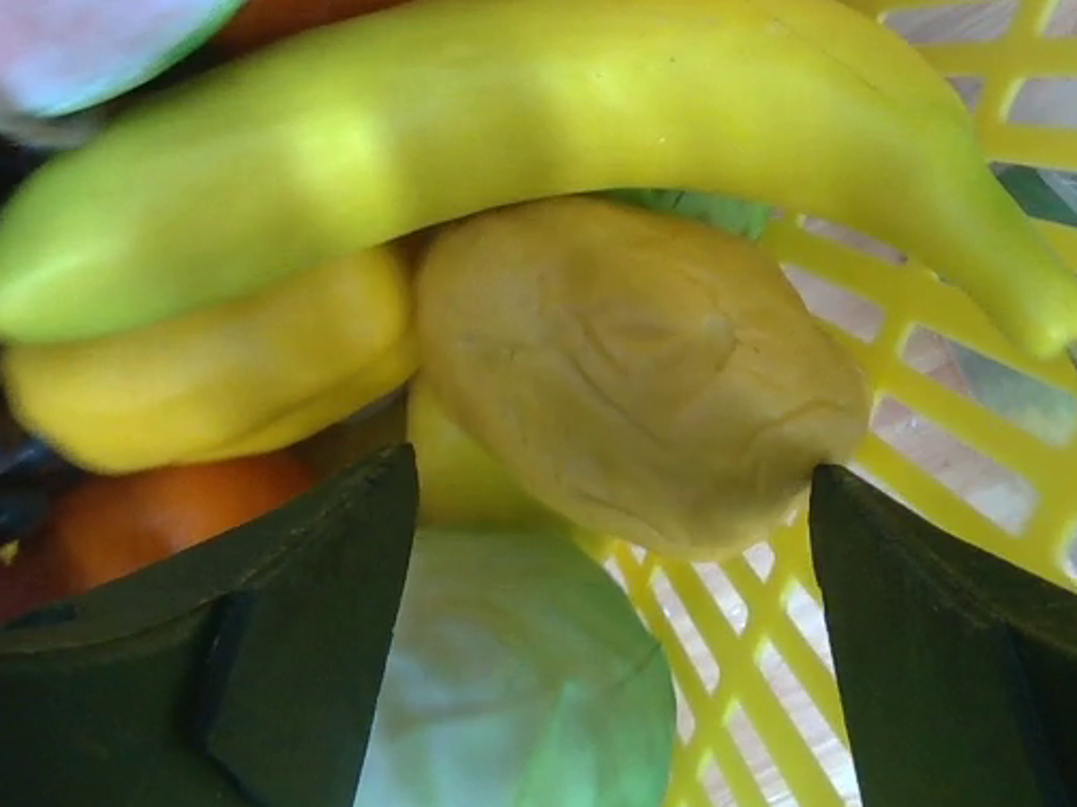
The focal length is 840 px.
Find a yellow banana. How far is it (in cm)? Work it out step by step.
Position in the image: (514, 120)
Edges: (63, 154), (988, 167)
Apparent size = √((988 - 63)² + (167 - 154)²) = 925 px
Actual size ≈ 13.2 cm
Distance from the camera = focal length · actual size / apparent size = 840 · 13.2 / 925 = 12.0 cm
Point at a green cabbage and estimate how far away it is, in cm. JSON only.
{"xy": [525, 720], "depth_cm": 14.5}
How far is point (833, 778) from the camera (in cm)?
15.7
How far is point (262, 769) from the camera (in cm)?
8.6
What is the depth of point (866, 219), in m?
0.132
